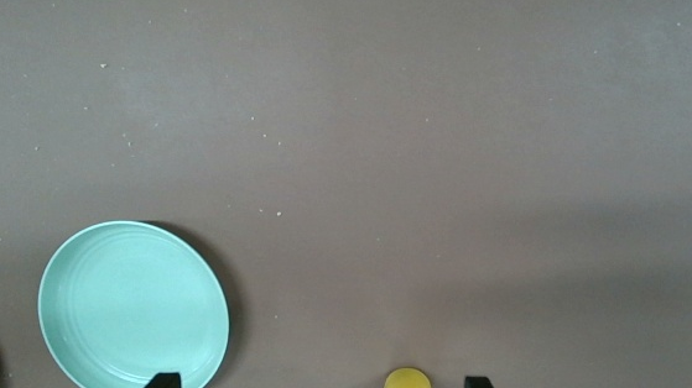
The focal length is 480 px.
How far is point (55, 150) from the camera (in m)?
0.483
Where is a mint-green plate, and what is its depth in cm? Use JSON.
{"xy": [131, 305], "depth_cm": 49.8}
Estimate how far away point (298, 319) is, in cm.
49.0
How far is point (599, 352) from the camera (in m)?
0.466
